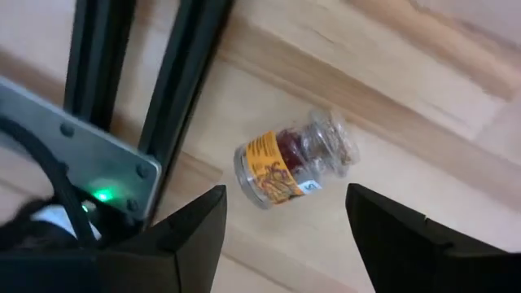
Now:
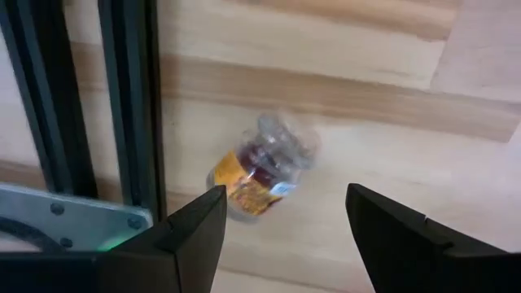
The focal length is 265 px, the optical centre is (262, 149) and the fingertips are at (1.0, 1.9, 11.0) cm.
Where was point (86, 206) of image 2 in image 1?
[99, 138]
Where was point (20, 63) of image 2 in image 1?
out of view
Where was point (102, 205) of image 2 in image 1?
[117, 143]
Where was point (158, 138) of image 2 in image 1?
[197, 96]
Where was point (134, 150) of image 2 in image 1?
[171, 100]
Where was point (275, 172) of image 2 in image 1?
[311, 168]
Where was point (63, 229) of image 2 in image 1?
[66, 152]
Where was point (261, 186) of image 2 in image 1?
[292, 178]
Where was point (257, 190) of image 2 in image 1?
[287, 179]
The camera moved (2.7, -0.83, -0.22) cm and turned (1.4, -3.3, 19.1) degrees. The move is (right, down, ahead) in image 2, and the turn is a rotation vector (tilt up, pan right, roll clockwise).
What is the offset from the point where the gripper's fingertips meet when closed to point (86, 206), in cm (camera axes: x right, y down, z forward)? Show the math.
Match in image 1: (99, 138)
Lens distortion: small
Without the rotation = (99, 138) rotated by (-1.4, 3.3, -19.1) degrees = (125, 194)
Parallax in x = 125 - 86 = 39 px
Pixels from centre = 125 - 262 = -137 px
Depth = (focal length × move right - pixels from centre × move ahead) / parallax = (265 × 2.7 - (-137) × (-0.22)) / 39 = (715.5 - 30.14) / 39 = 685.36 / 39 = 17.6 cm
Right of the camera ≈ -11.9 cm
Down from the camera ≈ 3.9 cm
Offset = (right, down, depth) - fingertips = (-11.9, 3.9, 17.6) - (1.0, 1.9, 11.0) = (-12.9, 2.0, 6.6) cm
Between the fingers? no
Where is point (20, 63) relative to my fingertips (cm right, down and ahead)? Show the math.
Match in image 1: out of view, so can't triangulate
Depth by eye ≈ 13.9 cm
Right of the camera ≈ -12.9 cm
Down from the camera ≈ -4.6 cm
Offset = (right, down, depth) - fingertips = (-12.9, -4.6, 13.9) - (1.0, 1.9, 11.0) = (-13.9, -6.5, 2.9) cm
Between the fingers? no
